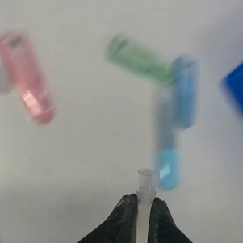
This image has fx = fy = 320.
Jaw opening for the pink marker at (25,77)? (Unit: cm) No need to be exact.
3 centimeters
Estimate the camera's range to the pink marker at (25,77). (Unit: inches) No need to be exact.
11 inches
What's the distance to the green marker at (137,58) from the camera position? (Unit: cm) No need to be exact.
35 centimeters
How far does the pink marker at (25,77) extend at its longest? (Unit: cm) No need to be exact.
9 centimeters
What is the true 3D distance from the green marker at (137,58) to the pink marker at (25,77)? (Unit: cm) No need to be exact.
12 centimeters
